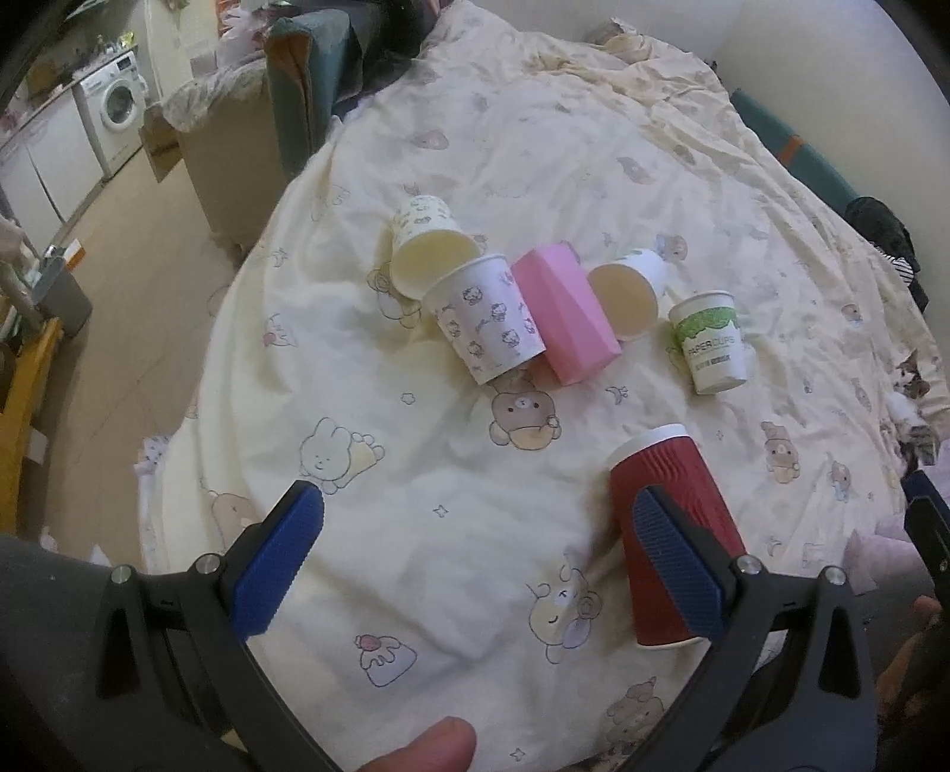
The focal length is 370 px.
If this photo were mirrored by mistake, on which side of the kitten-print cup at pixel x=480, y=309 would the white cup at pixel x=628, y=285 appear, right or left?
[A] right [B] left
B
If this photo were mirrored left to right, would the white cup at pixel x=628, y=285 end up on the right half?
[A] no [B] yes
A
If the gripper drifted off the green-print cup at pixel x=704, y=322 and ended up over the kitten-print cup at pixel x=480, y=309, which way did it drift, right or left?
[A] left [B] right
A
